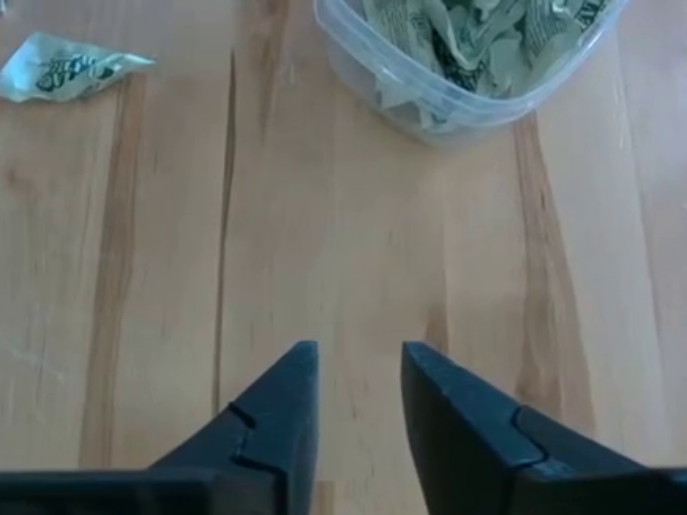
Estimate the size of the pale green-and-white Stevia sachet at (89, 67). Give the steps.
Physical size ≈ 5.3 cm
Opposite edges: (3, 67), (146, 67)
Size in the image = 146 - 3 = 143 px
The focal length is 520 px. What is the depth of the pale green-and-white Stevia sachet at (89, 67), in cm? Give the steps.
Depth = focal length · physical size / size in the image = 520 · 5.3 / 143 = 19.3 cm
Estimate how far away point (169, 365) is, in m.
0.182
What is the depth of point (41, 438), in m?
0.172
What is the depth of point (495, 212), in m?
0.210
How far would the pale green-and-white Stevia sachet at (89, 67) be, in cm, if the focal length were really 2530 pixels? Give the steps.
Depth = focal length · physical size / size in the image = 2530 · 5.3 / 143 = 93.8 cm
